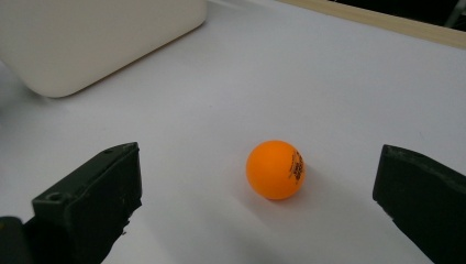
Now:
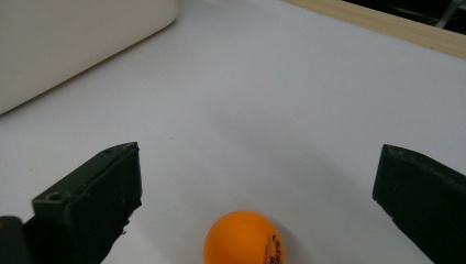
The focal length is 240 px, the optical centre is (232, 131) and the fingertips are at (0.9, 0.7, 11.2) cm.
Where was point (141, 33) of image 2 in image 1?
[179, 30]
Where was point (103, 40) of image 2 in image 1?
[152, 34]
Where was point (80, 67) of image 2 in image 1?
[133, 57]
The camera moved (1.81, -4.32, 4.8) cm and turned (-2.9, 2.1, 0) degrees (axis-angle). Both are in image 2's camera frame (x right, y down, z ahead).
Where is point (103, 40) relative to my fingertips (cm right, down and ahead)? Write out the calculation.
Match in image 1: (152, 34)
Lens distortion: small
Without the rotation = (152, 34) rotated by (2.9, -2.1, 0) degrees = (140, 18)
Parallax in x = 140 - 103 = 37 px
Pixels from centre = 140 - 232 = -92 px
Depth = (focal length * move right - pixels from centre * move ahead) / parallax = (240 * 1.81 - (-92) * 4.8) / 37 = (434.4 - (-441.6)) / 37 = 876 / 37 = 23.7 cm
Right of the camera ≈ -12.9 cm
Down from the camera ≈ -9.1 cm
Offset = (right, down, depth) - fingertips = (-12.9, -9.1, 23.7) - (0.9, 0.7, 11.2) = (-13.8, -9.8, 12.5) cm
Between the fingers? no
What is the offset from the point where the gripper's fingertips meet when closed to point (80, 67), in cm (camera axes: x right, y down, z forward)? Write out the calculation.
Match in image 1: (133, 57)
Lens distortion: small
Without the rotation = (133, 57) rotated by (2.9, -2.1, 0) degrees = (121, 42)
Parallax in x = 121 - 80 = 41 px
Pixels from centre = 121 - 232 = -111 px
Depth = (focal length * move right - pixels from centre * move ahead) / parallax = (240 * 1.81 - (-111) * 4.8) / 41 = (434.4 - (-532.8)) / 41 = 967.2 / 41 = 23.6 cm
Right of the camera ≈ -15.1 cm
Down from the camera ≈ -6.4 cm
Offset = (right, down, depth) - fingertips = (-15.1, -6.4, 23.6) - (0.9, 0.7, 11.2) = (-16.0, -7.1, 12.4) cm
Between the fingers? no
